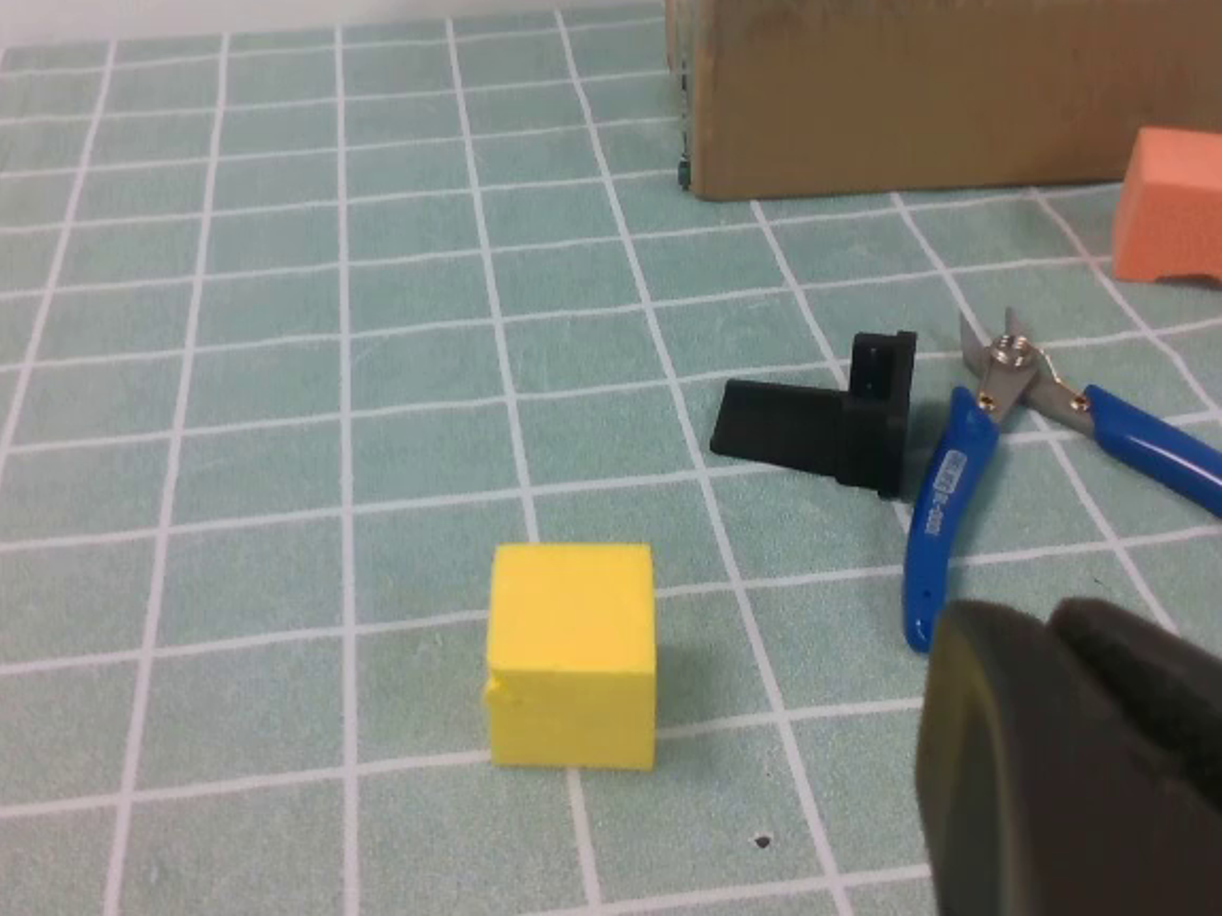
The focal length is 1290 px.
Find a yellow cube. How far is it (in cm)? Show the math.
Location: (574, 653)
Opposite edges: (570, 543), (570, 766)
Size in pixels = 766 - 543 = 223 px
True size: about 4.8 cm
Distance = focal length * true size / size in pixels = 1290 * 4.8 / 223 = 27.8 cm
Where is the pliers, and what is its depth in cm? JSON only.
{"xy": [946, 513], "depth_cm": 32.3}
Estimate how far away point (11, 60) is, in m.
0.561
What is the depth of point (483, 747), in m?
0.286
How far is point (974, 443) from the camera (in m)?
0.341
